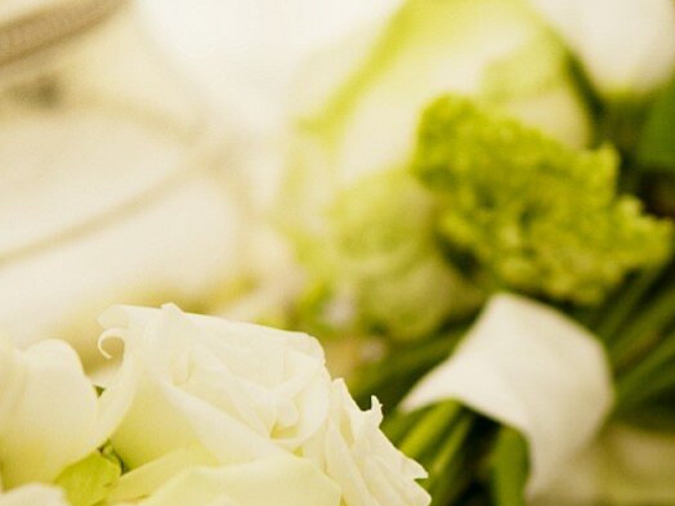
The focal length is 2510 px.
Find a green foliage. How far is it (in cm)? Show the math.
Location: (532, 204)
Endpoints: (419, 137), (646, 267)
Apparent size = √((646 − 419)² + (267 − 137)²) = 262 px
Actual size ≈ 6.2 cm
Distance from the camera = focal length × actual size ÷ apparent size = 2510 × 6.2 ÷ 262 = 59.4 cm
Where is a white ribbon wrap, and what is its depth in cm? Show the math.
Location: (527, 381)
Endpoints: (459, 344), (603, 417)
Apparent size = √((603 − 459)² + (417 − 344)²) = 161 px
Actual size ≈ 3.8 cm
Distance from the camera = focal length × actual size ÷ apparent size = 2510 × 3.8 ÷ 161 = 59.2 cm
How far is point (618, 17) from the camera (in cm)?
60.4
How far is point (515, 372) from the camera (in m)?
0.585
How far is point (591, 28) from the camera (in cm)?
60.6
